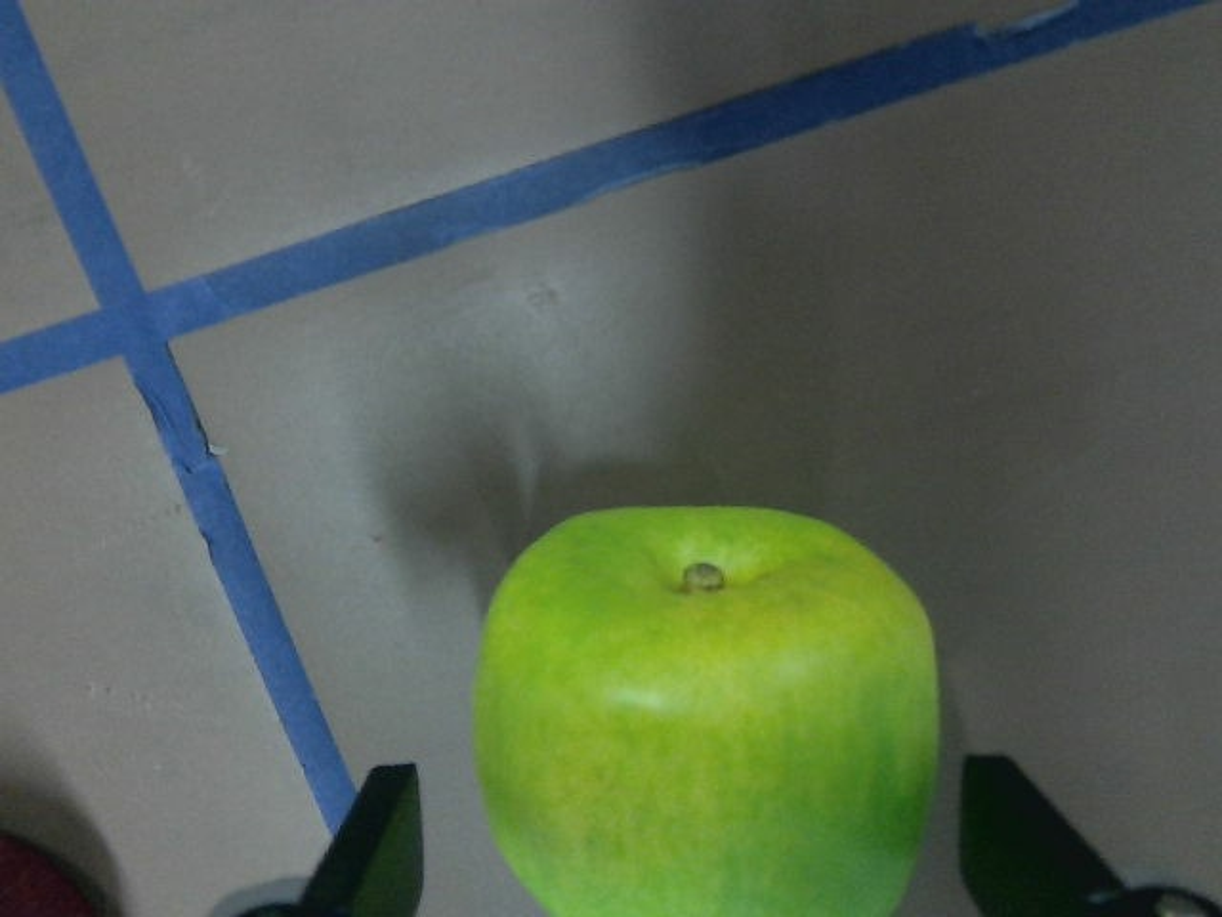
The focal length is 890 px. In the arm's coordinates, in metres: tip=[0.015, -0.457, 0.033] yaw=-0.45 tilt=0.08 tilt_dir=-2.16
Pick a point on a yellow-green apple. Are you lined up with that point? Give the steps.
Yellow-green apple: pixel (707, 707)
Spot straight below the gripper: (684, 779)
Offset right in the image ≈ 0.001 m
Offset up in the image ≈ 0.030 m
Image right, in the arm's axes = (cos(yaw), sin(yaw)) = (cos(-0.45), sin(-0.45)) = (0.900, -0.435)
Image up, in the arm's axes = (-sin(yaw), cos(yaw)) = (0.435, 0.900)
Move = offset right × image right + offset up × image up = 0.001 × (0.900, -0.435) + 0.030 × (0.435, 0.900) = (0.014, 0.027) m
Goal = tip + move = (0.015, -0.457) + (0.014, 0.027) = (0.029, -0.430) m
Distance to move = √(0.014² + 0.027²) = 0.030 m
Lined up (within 0.02 m)? 0.030 ≥ 0.02, so no
